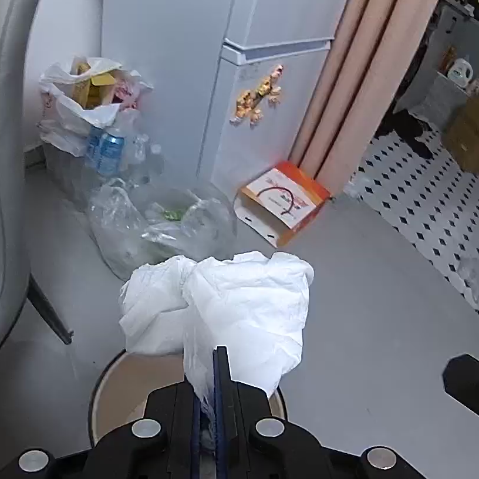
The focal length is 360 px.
Query: Which way does the tissue box located at <283, 199> need to move relative to the camera to reach the white tissue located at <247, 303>, farther or closer?
Result: closer
Query: Moving the white tissue toward the tissue box located at <283, 199>: up or down, as seen in the picture?
Result: up
Query: Check this for me: is the tissue box located at <283, 199> wider than 100 mm? Return a boolean.
Result: true
